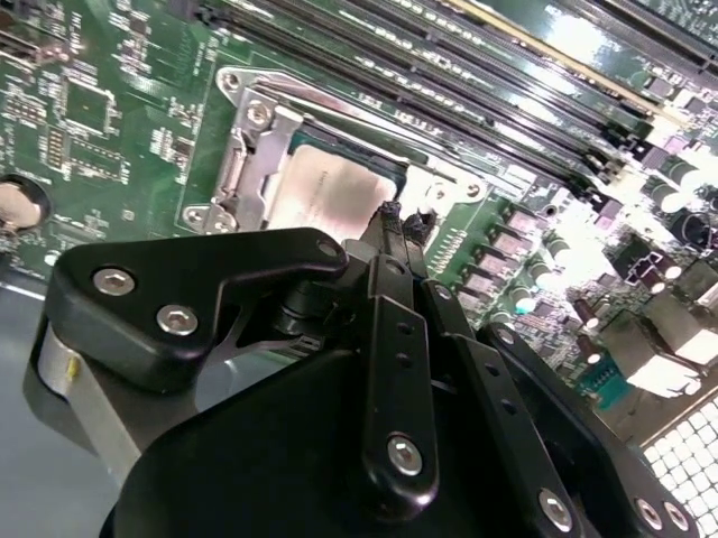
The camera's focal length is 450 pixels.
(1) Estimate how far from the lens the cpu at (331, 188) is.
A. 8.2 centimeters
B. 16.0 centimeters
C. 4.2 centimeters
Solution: B
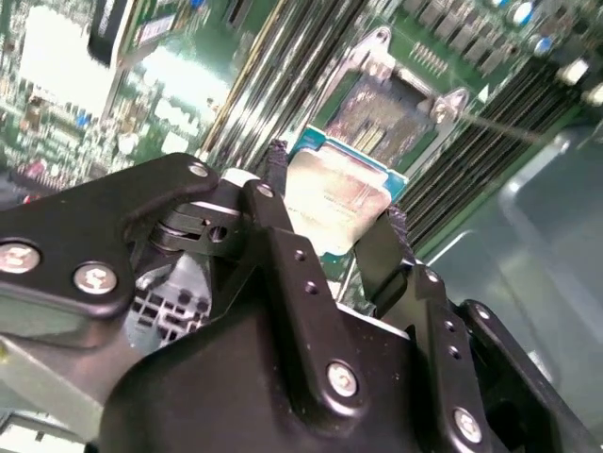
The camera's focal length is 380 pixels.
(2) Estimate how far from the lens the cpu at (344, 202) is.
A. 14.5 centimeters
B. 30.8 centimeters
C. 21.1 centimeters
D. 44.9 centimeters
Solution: A
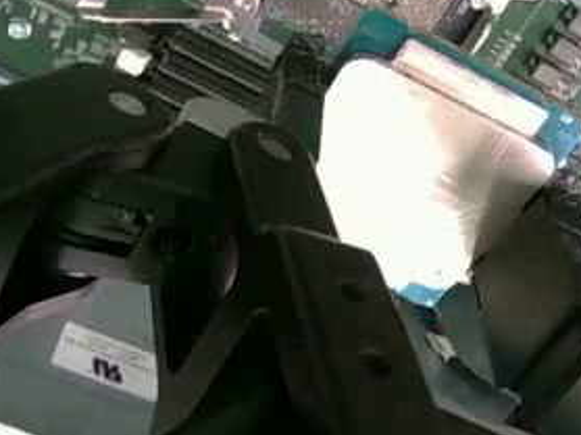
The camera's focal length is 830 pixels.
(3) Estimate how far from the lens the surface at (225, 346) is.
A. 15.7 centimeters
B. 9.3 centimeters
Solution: B
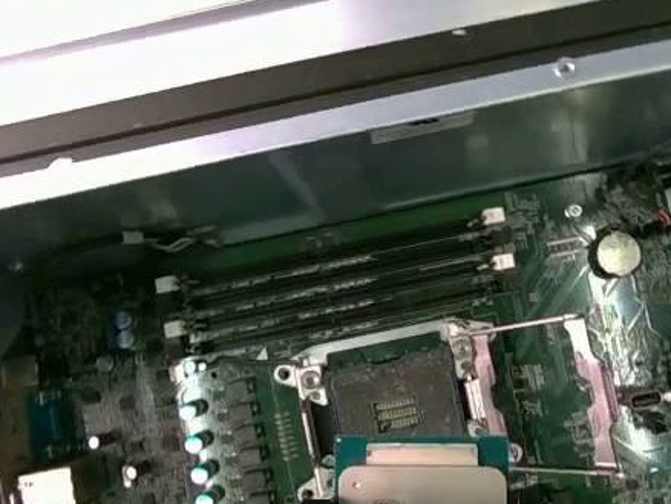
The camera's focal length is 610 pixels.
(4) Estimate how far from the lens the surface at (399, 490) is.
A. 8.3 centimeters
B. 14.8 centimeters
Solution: B
